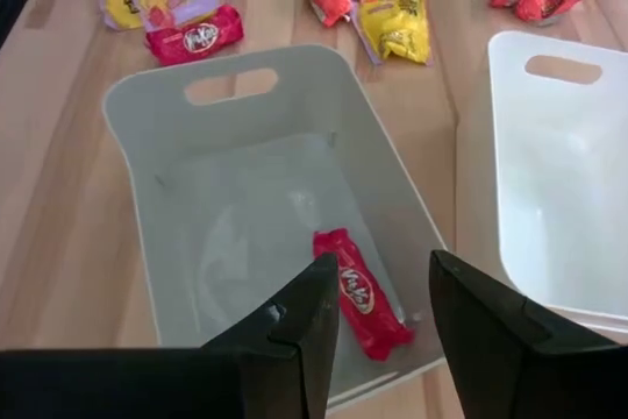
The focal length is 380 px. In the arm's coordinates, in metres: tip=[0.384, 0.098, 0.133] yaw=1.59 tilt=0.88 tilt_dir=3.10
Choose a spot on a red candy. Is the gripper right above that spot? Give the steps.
Red candy: at (380, 332)
Spot straight below the gripper: (361, 347)
Offset right in the image ≈ 0.011 m
Offset up in the image ≈ 0.009 m
Image right, in the arm's axes = (cos(yaw), sin(yaw)) = (cos(1.59), sin(1.59)) = (-0.019, 1.000)
Image up, in the arm's axes = (-sin(yaw), cos(yaw)) = (-1.000, -0.019)
Move = offset right × image right + offset up × image up = 0.011 × (-0.019, 1.000) + 0.009 × (-1.000, -0.019) = (-0.009, 0.011) m
Goal = tip + move = (0.384, 0.098) + (-0.009, 0.011) = (0.375, 0.109) m
Length of the move = √((-0.009)² + 0.011²) = 0.014 m
Lined up (within 0.02 m)? 0.014 < 0.02, so yes
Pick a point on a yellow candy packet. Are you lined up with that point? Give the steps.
Yellow candy packet: at (391, 25)
Spot straight below the gripper: (361, 347)
Offset right in the image ≈ 0.028 m
Offset up in the image ≈ 0.283 m
Image right, in the arm's axes = (cos(yaw), sin(yaw)) = (cos(1.59), sin(1.59)) = (-0.019, 1.000)
Image up, in the arm's axes = (-sin(yaw), cos(yaw)) = (-1.000, -0.019)
Move = offset right × image right + offset up × image up = 0.028 × (-0.019, 1.000) + 0.283 × (-1.000, -0.019) = (-0.284, 0.023) m
Goal = tip + move = (0.384, 0.098) + (-0.284, 0.023) = (0.100, 0.121) m
Length of the move = √((-0.284)² + 0.023²) = 0.285 m
Lined up (within 0.02 m)? 0.285 ≥ 0.02, so no
